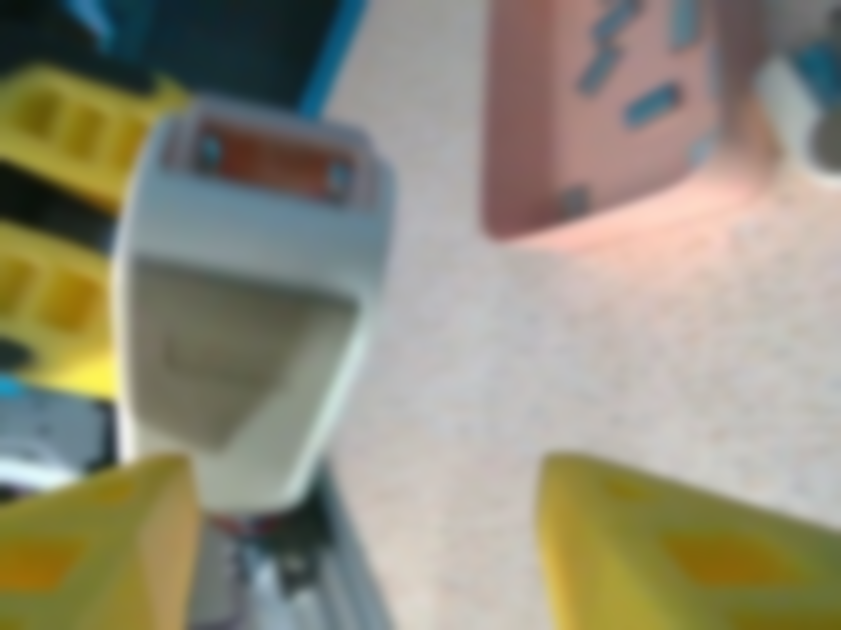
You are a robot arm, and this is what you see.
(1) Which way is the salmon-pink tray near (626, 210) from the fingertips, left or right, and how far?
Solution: Measured left/right from the fingertips, the salmon-pink tray near (626, 210) sits 0.105 meters right.
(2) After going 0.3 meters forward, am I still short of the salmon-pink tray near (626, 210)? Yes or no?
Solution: no
